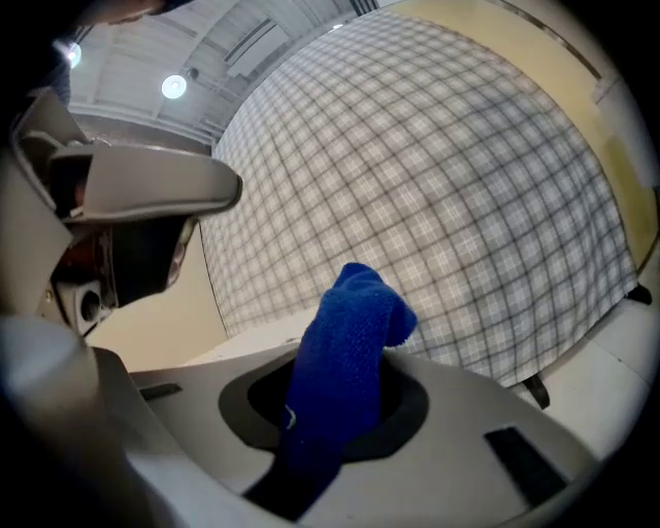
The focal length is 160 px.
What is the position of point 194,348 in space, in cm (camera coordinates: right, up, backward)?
(-83.6, -51.4, -70.4)

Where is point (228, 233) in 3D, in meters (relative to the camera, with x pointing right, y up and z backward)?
(-0.514, 0.156, -0.695)

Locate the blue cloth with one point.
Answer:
[345,356]

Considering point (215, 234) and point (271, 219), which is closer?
point (271, 219)

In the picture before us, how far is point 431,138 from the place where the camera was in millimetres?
277

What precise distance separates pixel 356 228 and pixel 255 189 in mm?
469

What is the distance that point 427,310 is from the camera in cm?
31.9

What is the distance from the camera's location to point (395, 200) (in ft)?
1.105

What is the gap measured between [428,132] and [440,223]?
0.776 ft

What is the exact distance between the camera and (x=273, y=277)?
0.539 m

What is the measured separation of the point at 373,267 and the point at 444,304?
189 millimetres

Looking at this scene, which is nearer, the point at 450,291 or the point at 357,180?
the point at 450,291

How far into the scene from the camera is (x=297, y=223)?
1.544 feet

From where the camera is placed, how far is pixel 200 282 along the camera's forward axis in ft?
2.866

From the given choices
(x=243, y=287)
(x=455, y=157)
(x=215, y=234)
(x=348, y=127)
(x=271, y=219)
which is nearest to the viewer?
(x=455, y=157)

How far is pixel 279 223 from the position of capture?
50.6 cm

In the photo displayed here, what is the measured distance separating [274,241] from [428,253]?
46.7cm

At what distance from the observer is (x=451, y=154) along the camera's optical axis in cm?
26.2
